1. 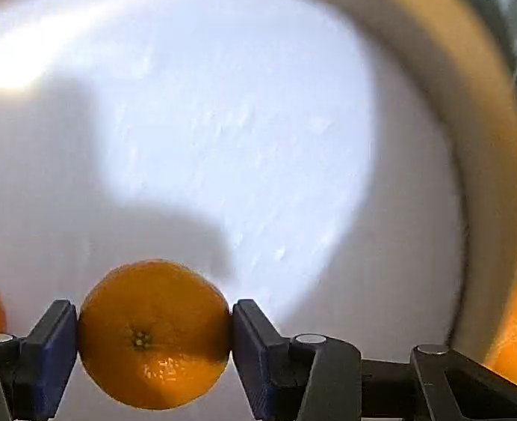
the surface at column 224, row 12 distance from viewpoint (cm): 31.7
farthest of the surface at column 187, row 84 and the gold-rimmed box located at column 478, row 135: surface at column 187, row 84
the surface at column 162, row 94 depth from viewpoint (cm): 28.7
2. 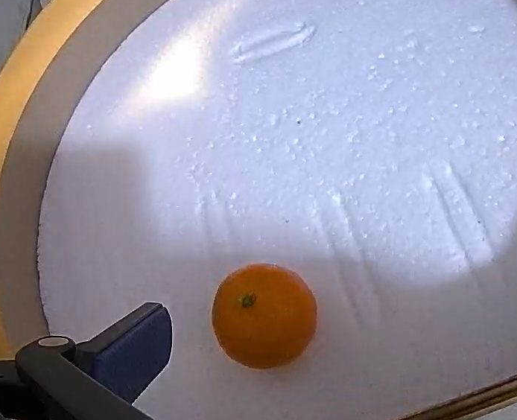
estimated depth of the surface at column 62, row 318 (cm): 28.6
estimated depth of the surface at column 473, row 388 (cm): 20.1
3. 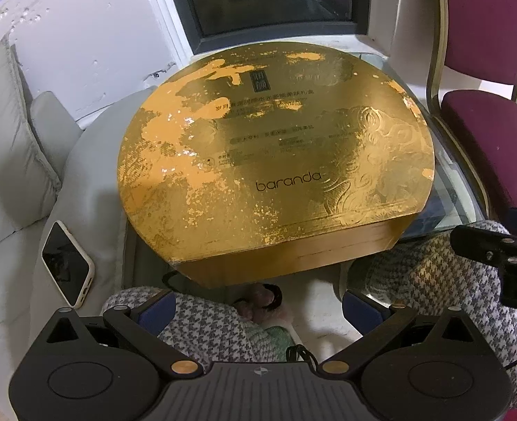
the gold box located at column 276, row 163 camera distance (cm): 22.6
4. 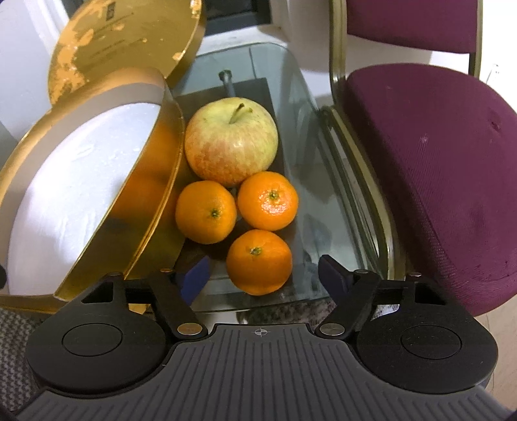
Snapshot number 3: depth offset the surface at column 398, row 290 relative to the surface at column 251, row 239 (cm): 13.0
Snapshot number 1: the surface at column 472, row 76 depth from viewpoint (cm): 22.4
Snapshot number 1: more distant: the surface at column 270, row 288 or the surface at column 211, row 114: surface at column 211, row 114
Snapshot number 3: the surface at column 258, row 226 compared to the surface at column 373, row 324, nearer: surface at column 373, row 324
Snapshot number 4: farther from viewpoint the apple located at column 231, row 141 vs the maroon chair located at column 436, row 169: maroon chair
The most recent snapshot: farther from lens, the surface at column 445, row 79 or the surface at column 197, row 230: surface at column 445, row 79
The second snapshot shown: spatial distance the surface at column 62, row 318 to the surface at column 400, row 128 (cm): 20.4
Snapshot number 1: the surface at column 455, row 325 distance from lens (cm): 21.5
